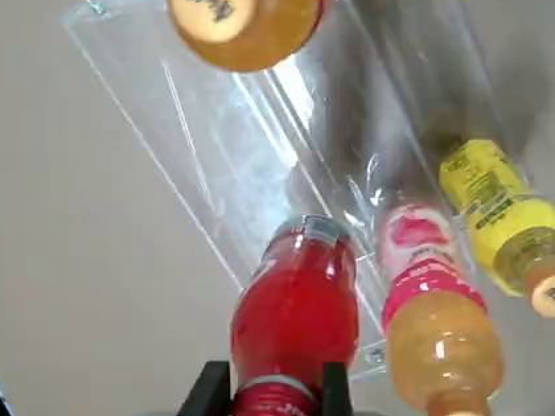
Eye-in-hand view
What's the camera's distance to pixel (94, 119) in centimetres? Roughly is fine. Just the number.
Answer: 52
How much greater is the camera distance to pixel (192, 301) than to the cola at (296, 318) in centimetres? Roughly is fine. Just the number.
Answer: 40
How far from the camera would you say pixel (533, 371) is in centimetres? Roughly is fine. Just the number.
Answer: 56
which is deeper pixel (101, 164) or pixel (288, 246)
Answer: pixel (101, 164)
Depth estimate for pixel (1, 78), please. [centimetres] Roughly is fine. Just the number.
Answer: 51
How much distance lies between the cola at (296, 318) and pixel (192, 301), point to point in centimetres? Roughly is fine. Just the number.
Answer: 42
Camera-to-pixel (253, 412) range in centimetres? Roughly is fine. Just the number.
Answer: 13
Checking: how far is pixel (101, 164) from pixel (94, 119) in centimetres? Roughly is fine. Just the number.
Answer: 5
